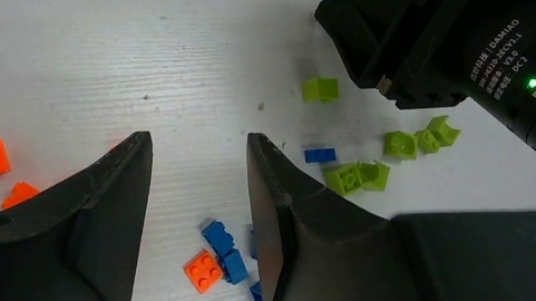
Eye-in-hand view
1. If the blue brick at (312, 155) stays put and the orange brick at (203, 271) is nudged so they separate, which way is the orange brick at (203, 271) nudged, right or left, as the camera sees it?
left
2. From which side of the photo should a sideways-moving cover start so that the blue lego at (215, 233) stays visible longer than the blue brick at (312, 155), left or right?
right
